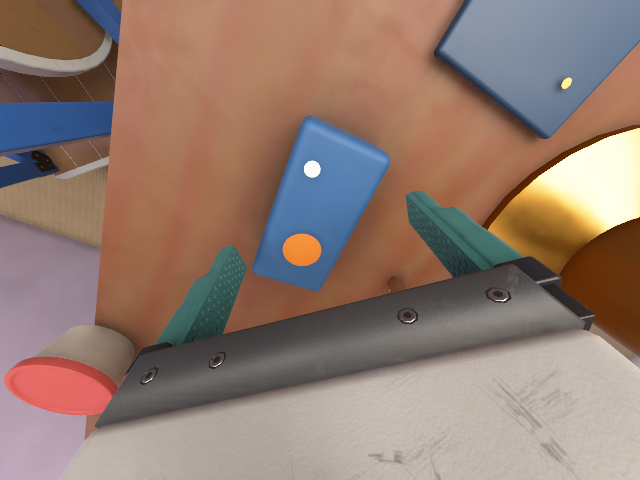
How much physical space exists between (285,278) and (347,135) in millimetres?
112

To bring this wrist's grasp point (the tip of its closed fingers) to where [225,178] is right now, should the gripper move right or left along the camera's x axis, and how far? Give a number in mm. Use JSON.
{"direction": "left", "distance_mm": 76}

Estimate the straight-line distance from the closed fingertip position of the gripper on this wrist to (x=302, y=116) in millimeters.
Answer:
87

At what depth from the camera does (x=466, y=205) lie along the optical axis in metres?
0.21

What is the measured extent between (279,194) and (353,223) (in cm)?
5.4

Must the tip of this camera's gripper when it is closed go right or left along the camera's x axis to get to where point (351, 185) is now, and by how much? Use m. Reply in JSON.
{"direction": "right", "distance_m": 0.020}

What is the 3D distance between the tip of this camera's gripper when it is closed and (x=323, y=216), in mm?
15

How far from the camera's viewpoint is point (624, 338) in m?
0.17

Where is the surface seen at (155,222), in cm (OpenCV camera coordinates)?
(-14.4, -1.5, 20.8)

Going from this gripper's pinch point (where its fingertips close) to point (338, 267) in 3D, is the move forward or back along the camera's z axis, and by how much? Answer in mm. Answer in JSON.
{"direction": "forward", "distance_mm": 87}

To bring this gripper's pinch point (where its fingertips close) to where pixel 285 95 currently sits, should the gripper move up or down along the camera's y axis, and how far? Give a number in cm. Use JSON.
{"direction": "up", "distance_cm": 9.5}

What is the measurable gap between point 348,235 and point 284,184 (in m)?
0.06

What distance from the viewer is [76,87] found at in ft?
2.04

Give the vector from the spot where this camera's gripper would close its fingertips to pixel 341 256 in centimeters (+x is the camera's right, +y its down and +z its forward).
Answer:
(2.1, 2.0, 8.1)

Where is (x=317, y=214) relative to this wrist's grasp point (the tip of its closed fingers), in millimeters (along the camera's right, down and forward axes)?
(-2, -13, 8)

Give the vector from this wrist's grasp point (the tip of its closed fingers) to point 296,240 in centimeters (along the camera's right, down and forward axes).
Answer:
(-1.7, 0.4, 1.6)

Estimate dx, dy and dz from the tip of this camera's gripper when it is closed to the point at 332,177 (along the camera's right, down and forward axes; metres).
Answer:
(0.008, -0.035, -0.005)

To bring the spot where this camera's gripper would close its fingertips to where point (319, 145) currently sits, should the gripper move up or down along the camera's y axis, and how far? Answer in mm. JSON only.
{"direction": "up", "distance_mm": 51}

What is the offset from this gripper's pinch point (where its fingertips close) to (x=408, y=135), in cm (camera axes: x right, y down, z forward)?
(6.6, -7.5, 2.6)

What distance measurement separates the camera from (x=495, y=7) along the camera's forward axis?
0.14 meters
